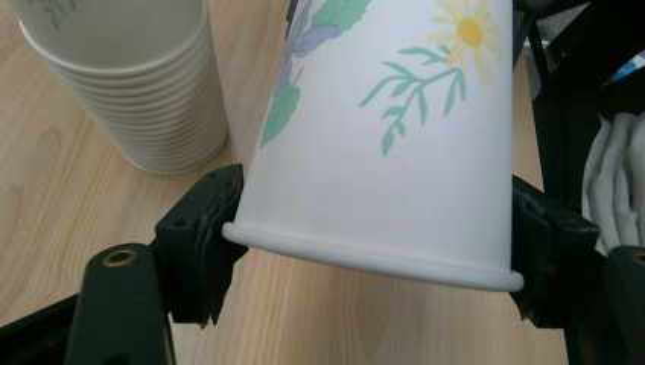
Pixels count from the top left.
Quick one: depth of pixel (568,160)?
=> 28.9 centimetres
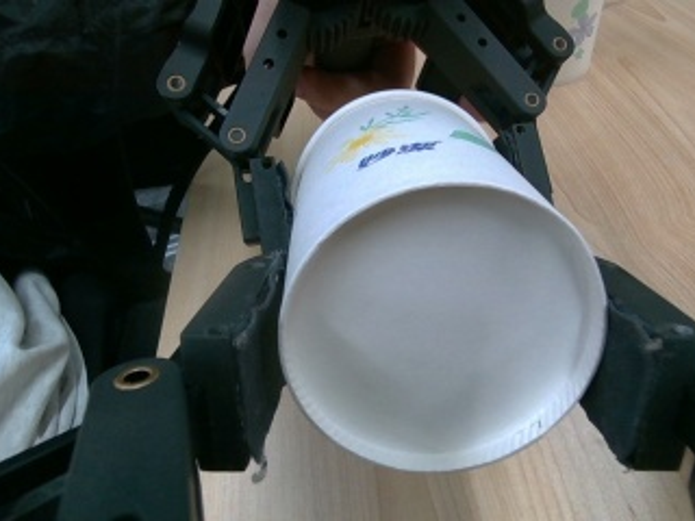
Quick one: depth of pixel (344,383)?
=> 7.9 centimetres
